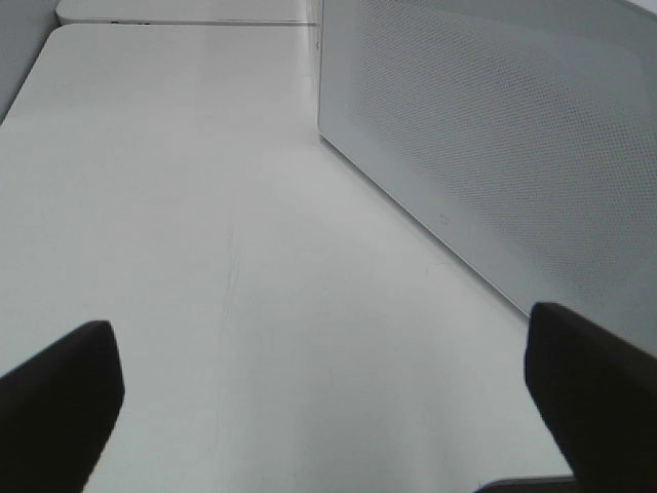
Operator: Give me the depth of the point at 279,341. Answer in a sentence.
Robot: The z-distance from the camera to the point at 279,341 is 38.7 cm.
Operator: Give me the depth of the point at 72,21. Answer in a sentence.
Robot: The z-distance from the camera to the point at 72,21 is 68.6 cm.
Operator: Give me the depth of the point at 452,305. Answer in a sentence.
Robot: The z-distance from the camera to the point at 452,305 is 40.8 cm.
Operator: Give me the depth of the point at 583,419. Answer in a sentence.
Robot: The z-distance from the camera to the point at 583,419 is 10.0 cm.
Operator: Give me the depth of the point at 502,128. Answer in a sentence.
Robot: The z-distance from the camera to the point at 502,128 is 33.8 cm.
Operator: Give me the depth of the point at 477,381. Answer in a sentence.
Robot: The z-distance from the camera to the point at 477,381 is 36.8 cm.
